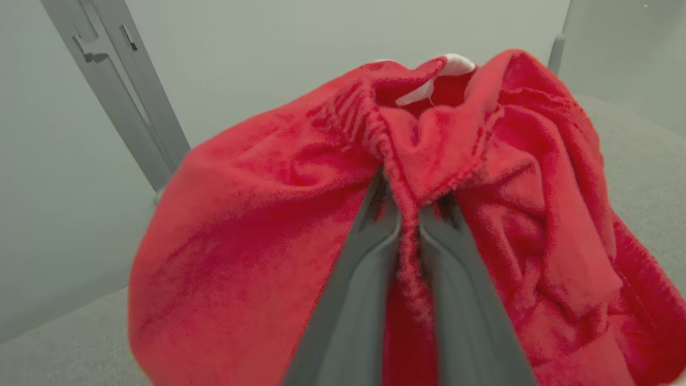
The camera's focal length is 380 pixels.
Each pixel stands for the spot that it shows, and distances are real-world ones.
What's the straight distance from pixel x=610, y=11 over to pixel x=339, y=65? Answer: About 202.2 cm.
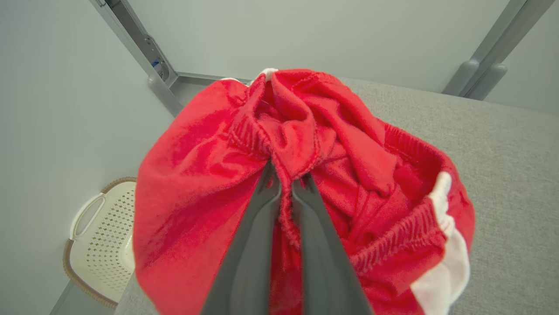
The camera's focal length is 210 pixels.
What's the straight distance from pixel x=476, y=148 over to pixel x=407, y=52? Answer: About 37.7 cm.
